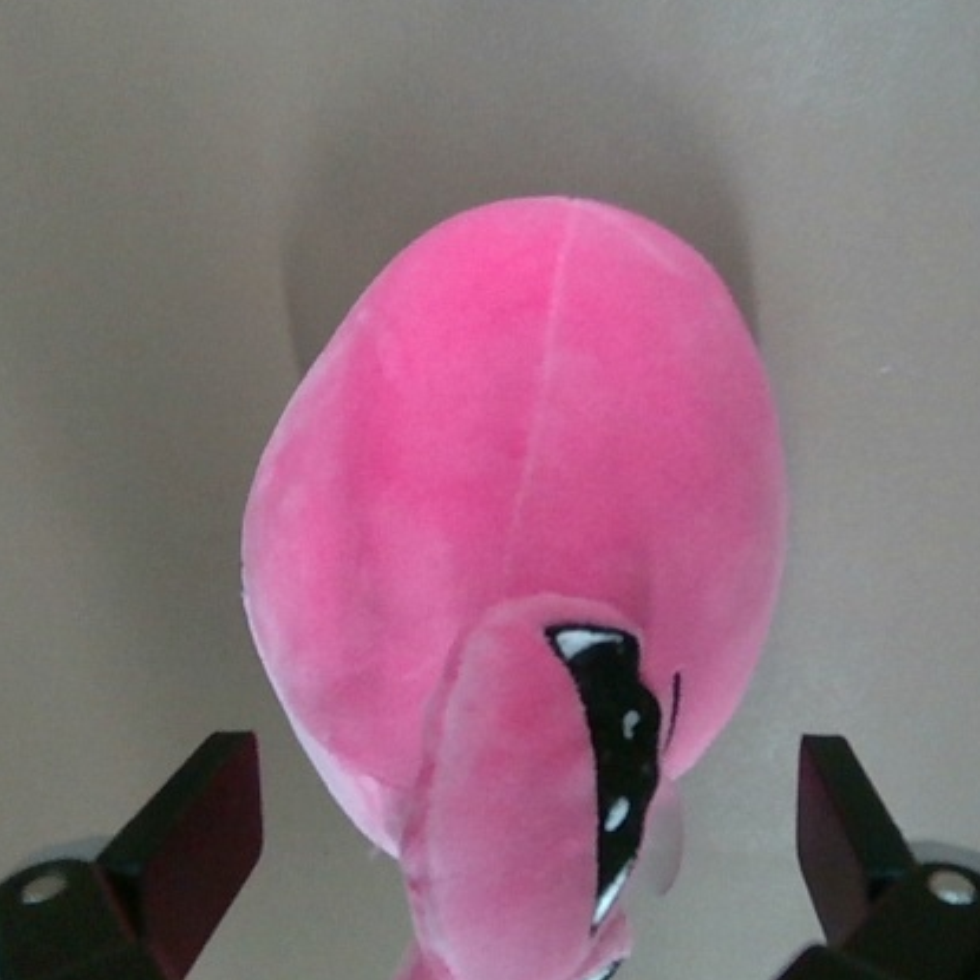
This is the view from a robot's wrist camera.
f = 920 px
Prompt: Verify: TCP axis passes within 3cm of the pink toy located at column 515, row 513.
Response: No.

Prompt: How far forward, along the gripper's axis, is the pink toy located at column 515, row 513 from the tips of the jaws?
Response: 16mm or so.

